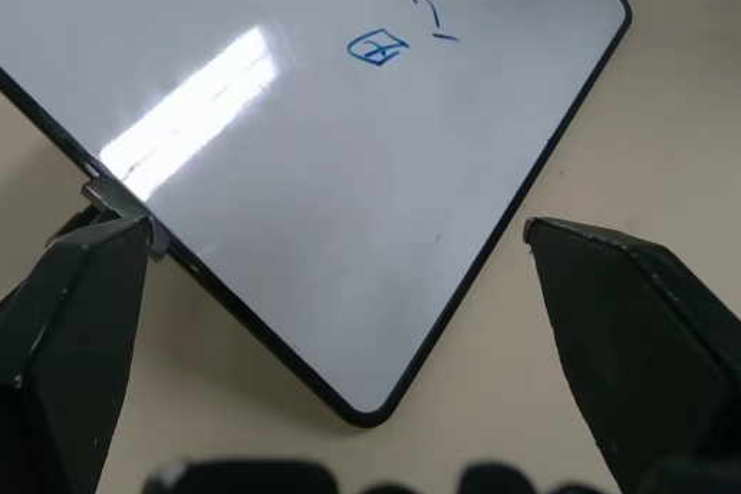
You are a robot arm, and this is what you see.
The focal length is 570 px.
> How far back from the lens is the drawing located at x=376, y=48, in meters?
Looks like 0.238 m.
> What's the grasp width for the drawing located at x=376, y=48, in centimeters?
Probably around 1.4 cm.
